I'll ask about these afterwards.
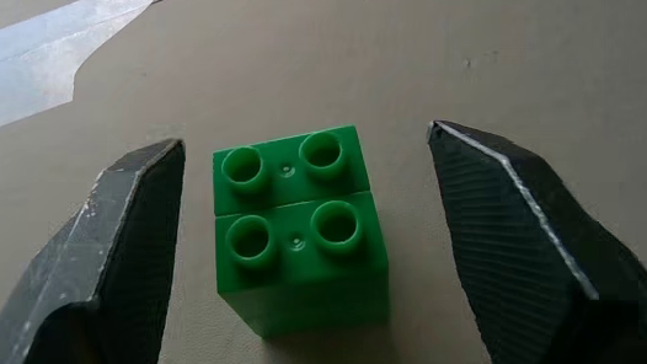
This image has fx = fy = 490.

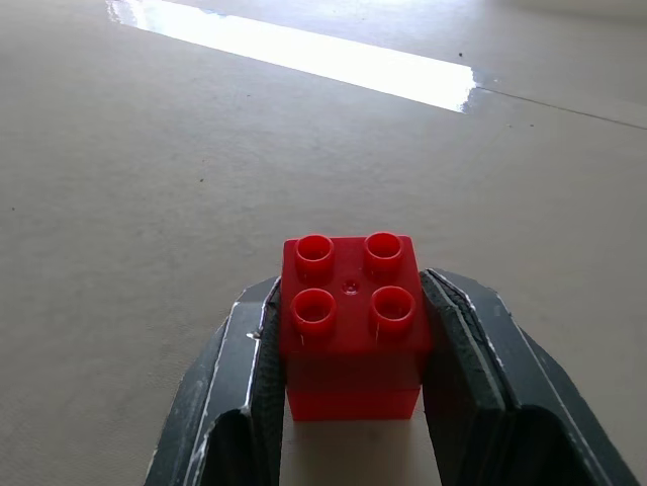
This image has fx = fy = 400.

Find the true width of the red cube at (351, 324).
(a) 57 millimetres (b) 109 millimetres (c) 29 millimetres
(c) 29 millimetres
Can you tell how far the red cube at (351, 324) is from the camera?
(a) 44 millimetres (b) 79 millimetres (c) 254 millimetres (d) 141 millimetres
(b) 79 millimetres
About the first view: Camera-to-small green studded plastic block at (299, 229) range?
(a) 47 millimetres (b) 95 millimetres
(b) 95 millimetres
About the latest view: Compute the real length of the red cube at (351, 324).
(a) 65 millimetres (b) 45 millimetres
(b) 45 millimetres
